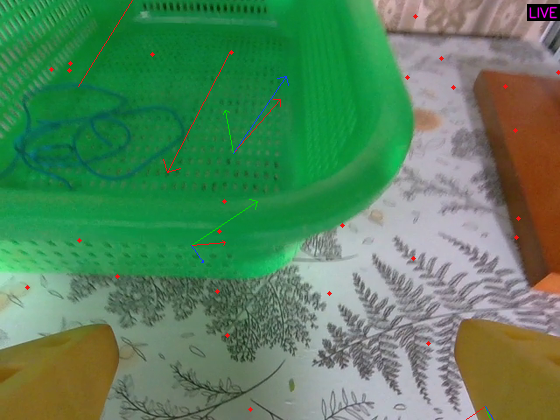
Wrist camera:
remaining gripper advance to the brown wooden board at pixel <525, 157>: 15 cm
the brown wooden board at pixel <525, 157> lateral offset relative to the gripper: Right: 17 cm
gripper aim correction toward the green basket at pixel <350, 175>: Right: 2 cm and up: 4 cm
